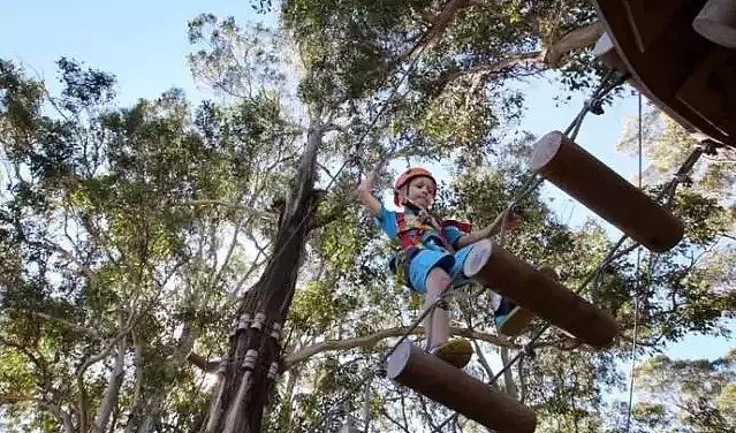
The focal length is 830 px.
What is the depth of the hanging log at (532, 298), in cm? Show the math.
Edge pixels: (470, 253), (615, 336)
Real size ≈ 42.7 cm
Apparent size = sqrt((615 - 470)^2 + (336 - 253)^2) = 167 px
Distance = focal length * real size / apparent size = 830 * 42.7 / 167 = 212.2 cm
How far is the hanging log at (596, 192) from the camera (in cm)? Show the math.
Edge pixels: (535, 142), (678, 243)
Real size ≈ 42.2 cm
Apparent size = sqrt((678 - 535)^2 + (243 - 142)^2) = 175 px
Distance = focal length * real size / apparent size = 830 * 42.2 / 175 = 200.1 cm
